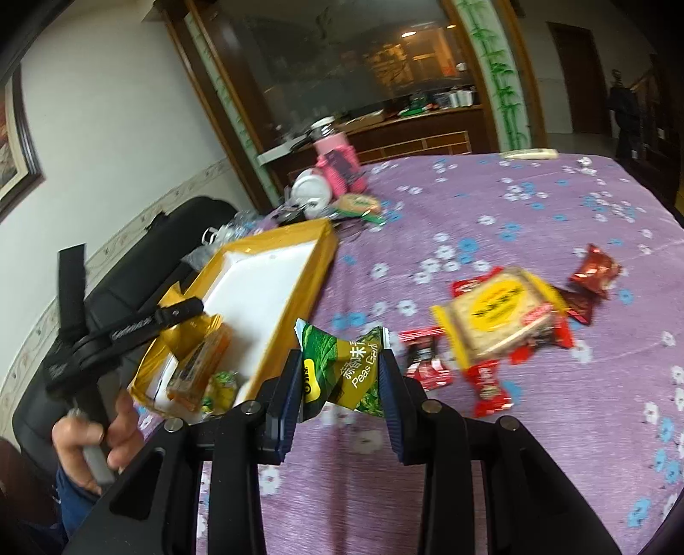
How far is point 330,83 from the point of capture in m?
1.09

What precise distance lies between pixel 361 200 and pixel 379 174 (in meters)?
0.20

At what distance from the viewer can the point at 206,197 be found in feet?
4.39

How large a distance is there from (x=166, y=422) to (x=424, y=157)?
686 millimetres

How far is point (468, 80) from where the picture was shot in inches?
32.85

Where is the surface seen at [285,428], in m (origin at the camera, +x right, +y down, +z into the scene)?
(-0.018, 0.045, 0.073)

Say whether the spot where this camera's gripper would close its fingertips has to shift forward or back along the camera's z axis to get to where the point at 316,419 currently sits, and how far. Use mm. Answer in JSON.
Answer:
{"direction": "forward", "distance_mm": 66}

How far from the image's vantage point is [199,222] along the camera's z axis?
126.5 cm

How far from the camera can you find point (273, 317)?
31.6 centimetres

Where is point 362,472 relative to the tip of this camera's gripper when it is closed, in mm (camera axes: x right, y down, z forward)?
(13, 92, 19)

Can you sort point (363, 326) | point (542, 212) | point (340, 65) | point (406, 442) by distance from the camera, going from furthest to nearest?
point (340, 65)
point (542, 212)
point (363, 326)
point (406, 442)

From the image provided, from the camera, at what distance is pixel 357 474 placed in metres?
0.15

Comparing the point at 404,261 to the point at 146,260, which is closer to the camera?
the point at 404,261

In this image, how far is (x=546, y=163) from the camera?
0.38m

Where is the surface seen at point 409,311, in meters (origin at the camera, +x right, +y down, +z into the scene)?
(0.066, 0.024, 0.251)

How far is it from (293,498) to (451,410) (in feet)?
0.50

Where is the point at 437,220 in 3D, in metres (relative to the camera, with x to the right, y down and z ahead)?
(0.143, -0.099, 0.361)

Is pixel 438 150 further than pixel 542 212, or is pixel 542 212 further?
pixel 438 150

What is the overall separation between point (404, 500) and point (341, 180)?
1.792 feet

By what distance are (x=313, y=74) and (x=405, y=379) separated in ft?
5.08

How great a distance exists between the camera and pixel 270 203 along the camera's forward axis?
1749 millimetres

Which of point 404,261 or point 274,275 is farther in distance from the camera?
point 274,275

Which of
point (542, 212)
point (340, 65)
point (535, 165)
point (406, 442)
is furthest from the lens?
point (340, 65)

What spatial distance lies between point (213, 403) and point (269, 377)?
73mm

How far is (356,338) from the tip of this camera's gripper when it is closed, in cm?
12.1

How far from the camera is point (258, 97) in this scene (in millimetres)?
1234

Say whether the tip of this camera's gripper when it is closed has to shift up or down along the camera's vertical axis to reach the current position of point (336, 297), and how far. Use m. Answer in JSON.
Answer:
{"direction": "up", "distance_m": 0.025}
